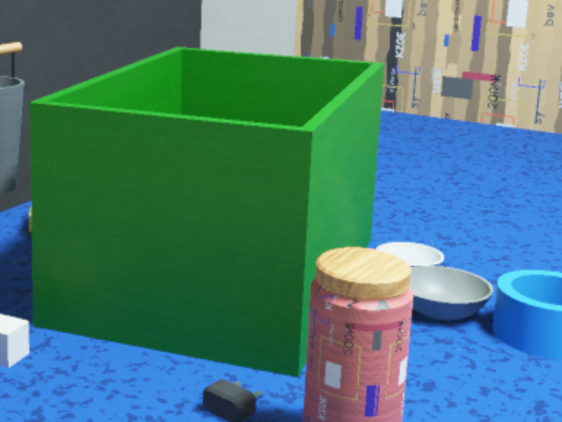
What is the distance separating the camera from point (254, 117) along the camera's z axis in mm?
1181

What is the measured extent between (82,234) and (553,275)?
46.7 cm

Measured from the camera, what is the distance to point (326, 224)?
89.3cm

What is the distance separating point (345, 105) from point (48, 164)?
0.930 feet

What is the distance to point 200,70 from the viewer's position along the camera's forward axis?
118.1 centimetres

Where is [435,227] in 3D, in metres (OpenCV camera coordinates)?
(0.197, 0.020, 1.264)

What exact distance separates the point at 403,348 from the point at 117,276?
0.965ft

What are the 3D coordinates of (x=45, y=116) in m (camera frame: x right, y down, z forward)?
(-0.210, -0.085, 0.841)

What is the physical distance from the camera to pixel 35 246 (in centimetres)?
88.2

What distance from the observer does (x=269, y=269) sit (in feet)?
2.717

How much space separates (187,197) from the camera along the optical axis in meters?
0.828

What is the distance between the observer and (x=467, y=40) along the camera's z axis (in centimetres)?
184.1

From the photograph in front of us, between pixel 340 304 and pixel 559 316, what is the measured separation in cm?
31.7

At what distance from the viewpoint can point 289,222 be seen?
811 mm

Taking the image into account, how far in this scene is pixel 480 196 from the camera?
55.38 inches

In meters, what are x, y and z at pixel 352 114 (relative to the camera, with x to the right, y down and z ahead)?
(0.071, -0.096, 0.961)
